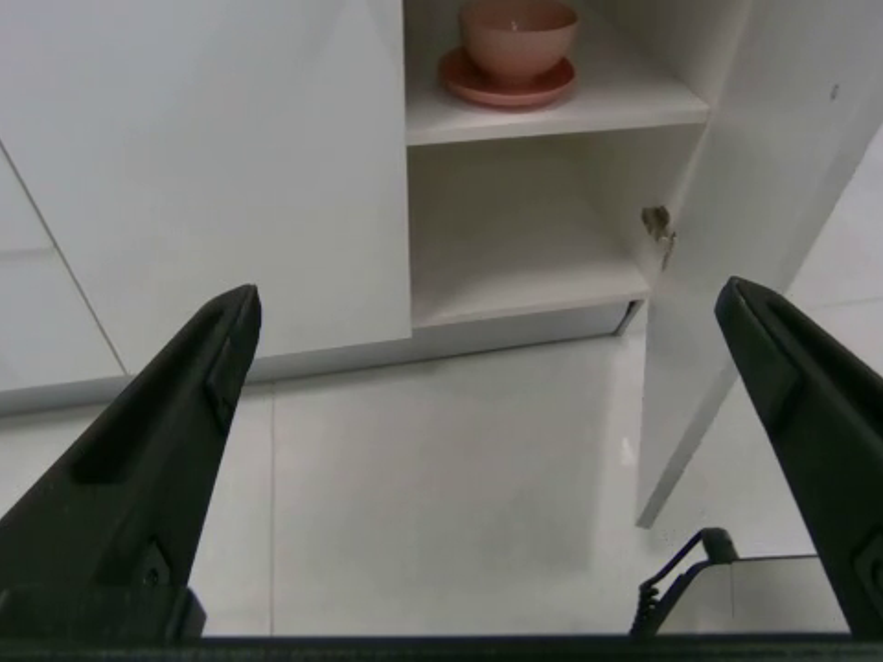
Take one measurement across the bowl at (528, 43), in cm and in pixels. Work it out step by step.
True span ≈ 12.8 cm
Endpoints: (462, 43), (571, 43)
Apparent span = 571 − 462 = 109 px
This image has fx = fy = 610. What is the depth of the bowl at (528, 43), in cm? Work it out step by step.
Depth = focal length × true span ÷ apparent span = 610 × 12.8 ÷ 109 = 71.6 cm
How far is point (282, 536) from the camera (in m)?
0.758
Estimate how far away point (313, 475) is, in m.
0.817
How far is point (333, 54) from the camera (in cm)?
56.9
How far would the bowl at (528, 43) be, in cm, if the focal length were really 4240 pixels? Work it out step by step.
Depth = focal length × true span ÷ apparent span = 4240 × 12.8 ÷ 109 = 497.9 cm
